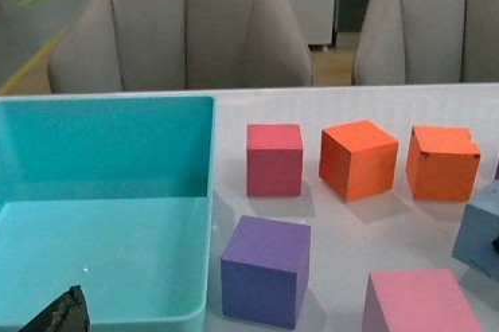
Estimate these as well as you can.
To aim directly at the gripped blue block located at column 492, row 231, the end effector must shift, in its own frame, down.
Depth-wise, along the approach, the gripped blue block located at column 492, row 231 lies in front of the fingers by 27.3 centimetres.
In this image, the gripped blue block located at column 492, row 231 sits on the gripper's right.
